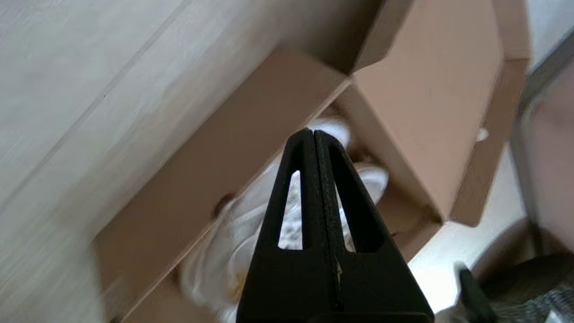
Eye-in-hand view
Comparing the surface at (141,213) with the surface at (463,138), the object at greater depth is the surface at (463,138).
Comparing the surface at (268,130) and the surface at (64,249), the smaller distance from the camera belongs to the surface at (268,130).
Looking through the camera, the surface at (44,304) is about 0.40 m away.
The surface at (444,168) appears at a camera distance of 0.47 m.
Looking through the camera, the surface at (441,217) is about 0.49 m away.
